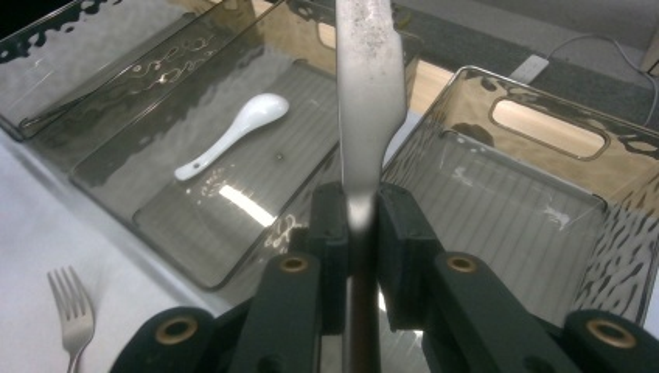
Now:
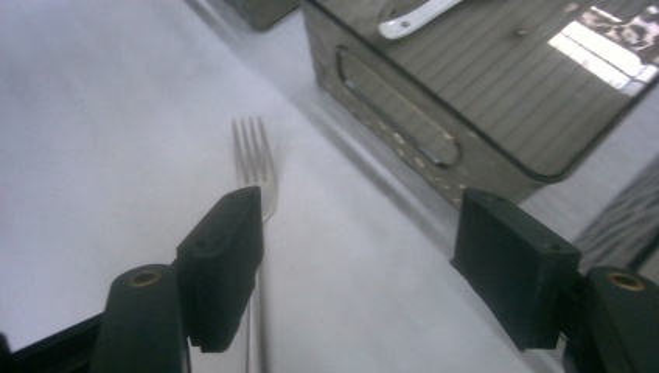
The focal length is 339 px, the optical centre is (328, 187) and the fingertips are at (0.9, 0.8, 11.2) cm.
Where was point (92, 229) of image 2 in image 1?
out of view
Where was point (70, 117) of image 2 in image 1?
out of view
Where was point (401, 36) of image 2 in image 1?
[192, 176]
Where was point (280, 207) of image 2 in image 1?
[97, 334]
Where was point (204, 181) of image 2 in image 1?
[31, 326]
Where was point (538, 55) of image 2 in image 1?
[293, 171]
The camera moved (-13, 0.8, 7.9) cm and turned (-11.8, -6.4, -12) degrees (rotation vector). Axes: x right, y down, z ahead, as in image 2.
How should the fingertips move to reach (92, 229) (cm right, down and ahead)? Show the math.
Same point in image 1: out of view, so can't triangulate
Depth by eye ≈ 21.4 cm
Right of the camera ≈ -15.1 cm
Down from the camera ≈ 2.7 cm
Offset = (right, down, depth) - fingertips = (-15.1, 2.7, 21.4) - (0.9, 0.8, 11.2) = (-16.0, 1.9, 10.2) cm
Between the fingers? no
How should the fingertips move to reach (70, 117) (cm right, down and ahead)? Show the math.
Same point in image 1: out of view, so can't triangulate
Depth by eye ≈ 24.6 cm
Right of the camera ≈ -18.9 cm
Down from the camera ≈ -5.2 cm
Offset = (right, down, depth) - fingertips = (-18.9, -5.2, 24.6) - (0.9, 0.8, 11.2) = (-19.8, -6.0, 13.4) cm
Between the fingers? no
